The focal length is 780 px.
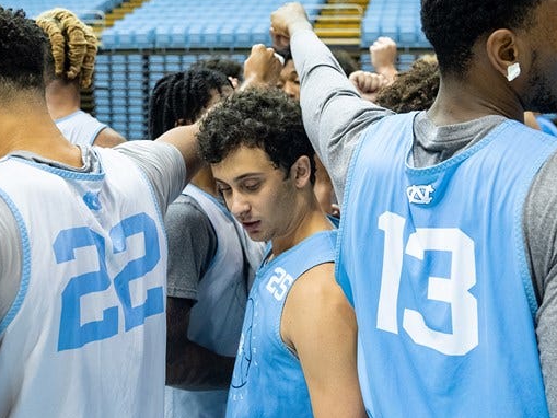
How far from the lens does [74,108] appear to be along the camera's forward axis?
2963mm

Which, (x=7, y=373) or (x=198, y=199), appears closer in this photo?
(x=7, y=373)

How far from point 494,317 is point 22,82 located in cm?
101

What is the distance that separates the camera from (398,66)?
1415cm

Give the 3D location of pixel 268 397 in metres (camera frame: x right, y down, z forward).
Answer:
(-0.02, 0.41, 1.68)

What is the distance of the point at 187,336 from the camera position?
2107 millimetres

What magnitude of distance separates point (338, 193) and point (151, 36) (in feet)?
47.8

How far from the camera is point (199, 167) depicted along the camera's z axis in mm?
2069

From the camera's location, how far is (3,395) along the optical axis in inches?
55.8

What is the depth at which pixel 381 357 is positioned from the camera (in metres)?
1.31

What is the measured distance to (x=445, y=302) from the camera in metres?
1.17

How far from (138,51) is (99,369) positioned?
572 inches

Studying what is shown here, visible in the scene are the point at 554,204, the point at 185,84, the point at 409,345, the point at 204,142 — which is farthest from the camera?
the point at 185,84

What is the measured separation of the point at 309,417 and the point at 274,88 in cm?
84

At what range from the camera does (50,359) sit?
1440mm

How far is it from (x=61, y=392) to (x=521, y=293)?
87 centimetres

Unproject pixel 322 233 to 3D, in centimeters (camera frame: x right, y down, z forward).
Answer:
(10, 6, 178)

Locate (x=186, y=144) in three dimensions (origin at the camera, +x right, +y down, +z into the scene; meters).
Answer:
(-0.24, -0.17, 2.03)

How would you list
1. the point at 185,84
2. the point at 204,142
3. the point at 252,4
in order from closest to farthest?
the point at 204,142 < the point at 185,84 < the point at 252,4

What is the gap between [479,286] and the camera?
1.11m

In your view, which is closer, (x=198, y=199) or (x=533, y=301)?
(x=533, y=301)

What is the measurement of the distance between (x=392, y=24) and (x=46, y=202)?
13743 millimetres

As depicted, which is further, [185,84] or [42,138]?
[185,84]
